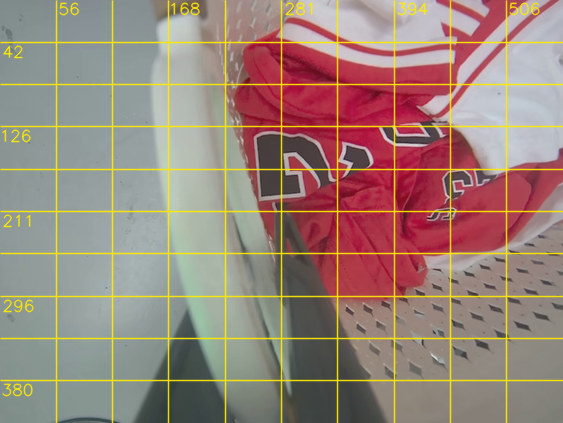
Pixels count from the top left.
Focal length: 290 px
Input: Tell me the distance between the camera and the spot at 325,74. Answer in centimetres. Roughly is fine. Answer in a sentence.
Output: From the lens, the spot at 325,74 is about 19 centimeters away.
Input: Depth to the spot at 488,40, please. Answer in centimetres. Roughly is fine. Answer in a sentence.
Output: The distance between the camera and the spot at 488,40 comes out to 19 centimeters.
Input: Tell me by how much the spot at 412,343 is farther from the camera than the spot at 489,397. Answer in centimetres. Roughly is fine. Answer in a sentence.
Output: The depth gap between the spot at 489,397 and the farther spot at 412,343 is 4 centimeters.
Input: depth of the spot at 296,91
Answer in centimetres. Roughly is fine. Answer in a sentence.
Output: The spot at 296,91 has a depth from the camera of 19 centimeters.
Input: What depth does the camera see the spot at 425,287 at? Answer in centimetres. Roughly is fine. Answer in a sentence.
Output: From the lens, the spot at 425,287 is about 21 centimeters away.
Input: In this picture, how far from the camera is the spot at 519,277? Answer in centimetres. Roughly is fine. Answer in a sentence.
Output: The camera is separated from the spot at 519,277 by 20 centimeters.
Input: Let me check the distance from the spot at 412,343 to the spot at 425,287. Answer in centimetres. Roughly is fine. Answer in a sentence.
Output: The distance separating the spot at 412,343 and the spot at 425,287 is roughly 5 centimeters.
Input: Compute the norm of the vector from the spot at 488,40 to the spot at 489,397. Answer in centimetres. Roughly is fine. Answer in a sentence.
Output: Taking depth into account, the spot at 488,40 and the spot at 489,397 are 21 centimeters apart.
